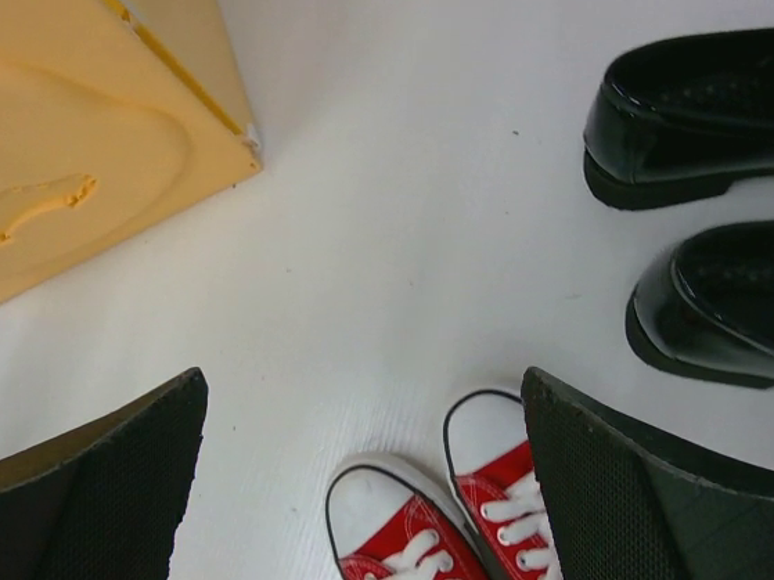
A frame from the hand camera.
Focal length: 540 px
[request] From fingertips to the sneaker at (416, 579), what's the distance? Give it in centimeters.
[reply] ~22 cm
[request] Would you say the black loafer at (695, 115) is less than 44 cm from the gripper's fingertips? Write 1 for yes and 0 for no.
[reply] 1
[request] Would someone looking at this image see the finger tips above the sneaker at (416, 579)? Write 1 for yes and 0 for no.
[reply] 1
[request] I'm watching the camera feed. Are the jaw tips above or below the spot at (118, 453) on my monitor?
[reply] above
